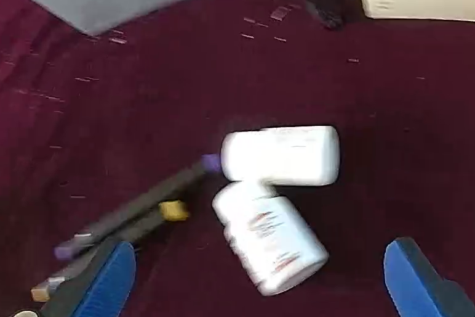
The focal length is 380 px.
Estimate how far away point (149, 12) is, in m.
0.325
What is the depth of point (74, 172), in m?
0.292
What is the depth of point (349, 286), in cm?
19.2
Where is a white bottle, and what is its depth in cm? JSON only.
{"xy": [277, 249], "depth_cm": 18.2}
